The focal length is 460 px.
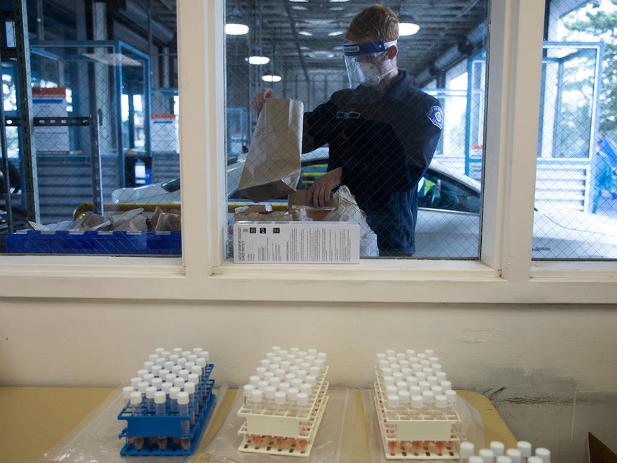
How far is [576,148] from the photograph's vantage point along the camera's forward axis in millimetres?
1531

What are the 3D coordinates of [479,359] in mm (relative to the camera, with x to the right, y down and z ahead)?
(454, 340, 1217)

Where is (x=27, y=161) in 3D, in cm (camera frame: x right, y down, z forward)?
(-131, -33, 220)

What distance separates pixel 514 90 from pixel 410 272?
52 centimetres

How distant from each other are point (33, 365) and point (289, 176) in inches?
34.4

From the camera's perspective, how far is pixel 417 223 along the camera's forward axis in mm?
1511

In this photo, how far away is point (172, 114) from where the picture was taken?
318 centimetres

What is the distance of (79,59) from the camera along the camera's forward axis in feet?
11.6

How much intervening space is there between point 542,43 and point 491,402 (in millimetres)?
922

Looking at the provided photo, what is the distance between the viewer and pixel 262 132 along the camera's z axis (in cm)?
141

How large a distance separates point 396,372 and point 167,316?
617 millimetres

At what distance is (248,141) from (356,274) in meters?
0.55

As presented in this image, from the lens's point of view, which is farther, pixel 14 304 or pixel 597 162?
pixel 597 162

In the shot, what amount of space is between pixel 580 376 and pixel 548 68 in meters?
0.89

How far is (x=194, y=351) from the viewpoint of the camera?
3.55 feet

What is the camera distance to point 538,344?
47.4 inches

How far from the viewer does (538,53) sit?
1.09m

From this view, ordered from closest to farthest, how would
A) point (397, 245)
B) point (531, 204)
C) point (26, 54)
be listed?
point (531, 204)
point (397, 245)
point (26, 54)

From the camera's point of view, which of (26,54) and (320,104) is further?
(26,54)

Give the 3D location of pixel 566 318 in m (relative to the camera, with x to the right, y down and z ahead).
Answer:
(0.67, 0.23, 1.19)

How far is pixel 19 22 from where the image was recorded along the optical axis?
218cm

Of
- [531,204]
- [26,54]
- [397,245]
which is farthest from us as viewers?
[26,54]

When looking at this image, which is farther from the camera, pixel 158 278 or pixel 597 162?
pixel 597 162
